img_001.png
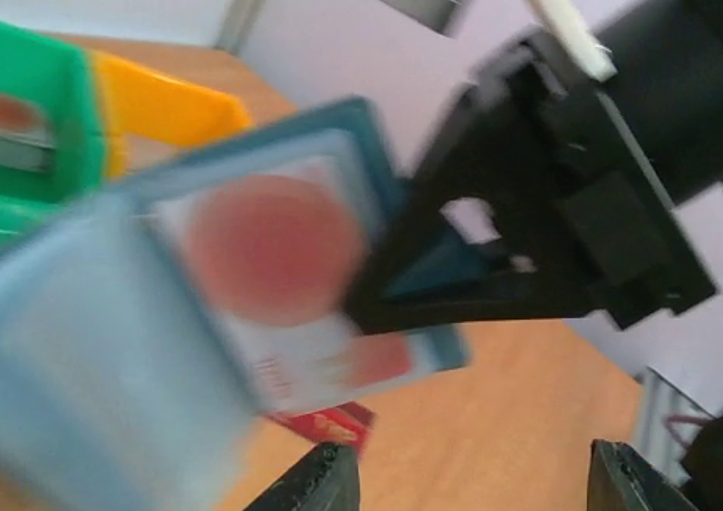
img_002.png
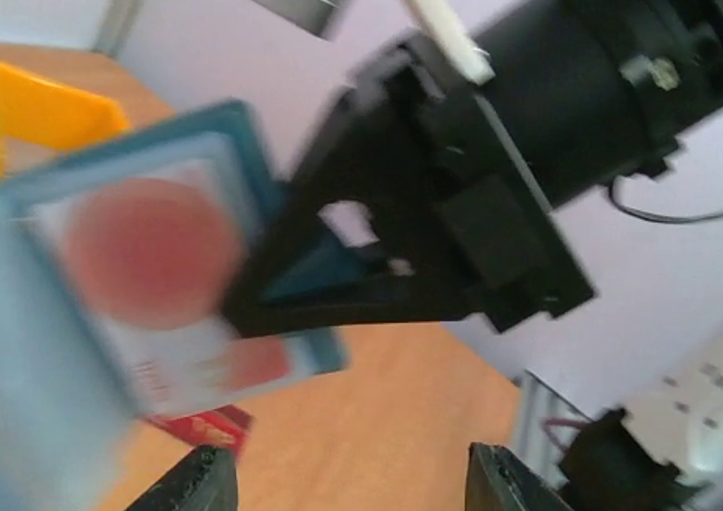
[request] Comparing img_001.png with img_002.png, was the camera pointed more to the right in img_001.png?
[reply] No.
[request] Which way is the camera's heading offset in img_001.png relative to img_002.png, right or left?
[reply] Left.
